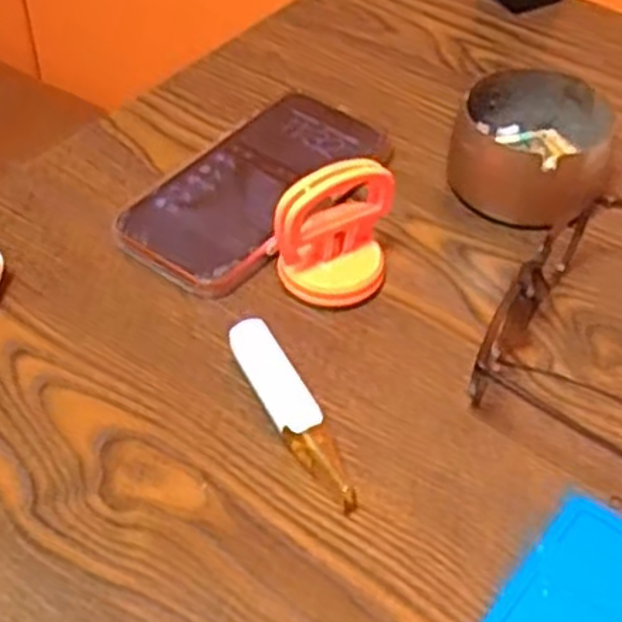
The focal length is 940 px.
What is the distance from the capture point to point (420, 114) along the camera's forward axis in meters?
0.605

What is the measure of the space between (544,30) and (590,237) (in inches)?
9.14

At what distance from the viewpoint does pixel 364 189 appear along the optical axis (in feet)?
1.541

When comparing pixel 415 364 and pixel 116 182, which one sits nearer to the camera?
pixel 415 364

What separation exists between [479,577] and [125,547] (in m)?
0.145

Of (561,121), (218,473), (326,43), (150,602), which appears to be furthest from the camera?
(326,43)

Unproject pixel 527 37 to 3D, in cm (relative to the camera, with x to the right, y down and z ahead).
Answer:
(15.2, -19.2, 67.8)

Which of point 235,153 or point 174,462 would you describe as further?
point 235,153

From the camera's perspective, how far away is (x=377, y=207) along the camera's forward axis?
0.474m

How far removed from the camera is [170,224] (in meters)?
0.506

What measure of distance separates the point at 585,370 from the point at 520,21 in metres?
0.336

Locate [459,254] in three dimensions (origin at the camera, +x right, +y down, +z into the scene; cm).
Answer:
(8.1, -3.1, 51.6)

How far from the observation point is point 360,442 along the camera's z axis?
0.421m

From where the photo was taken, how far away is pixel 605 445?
0.425 metres

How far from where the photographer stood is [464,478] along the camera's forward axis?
0.412 metres

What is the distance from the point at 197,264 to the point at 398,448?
14.9cm

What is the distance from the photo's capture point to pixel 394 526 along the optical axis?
0.393m

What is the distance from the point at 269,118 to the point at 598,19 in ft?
0.947

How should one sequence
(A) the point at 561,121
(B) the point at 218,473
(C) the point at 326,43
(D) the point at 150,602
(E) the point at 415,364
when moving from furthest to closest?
(C) the point at 326,43 → (A) the point at 561,121 → (E) the point at 415,364 → (B) the point at 218,473 → (D) the point at 150,602

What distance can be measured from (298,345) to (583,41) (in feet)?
1.193

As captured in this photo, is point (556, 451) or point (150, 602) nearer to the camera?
point (150, 602)

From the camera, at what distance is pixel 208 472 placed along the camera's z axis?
407 millimetres

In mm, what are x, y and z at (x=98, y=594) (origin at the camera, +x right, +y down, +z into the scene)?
(-85, 113, 366)
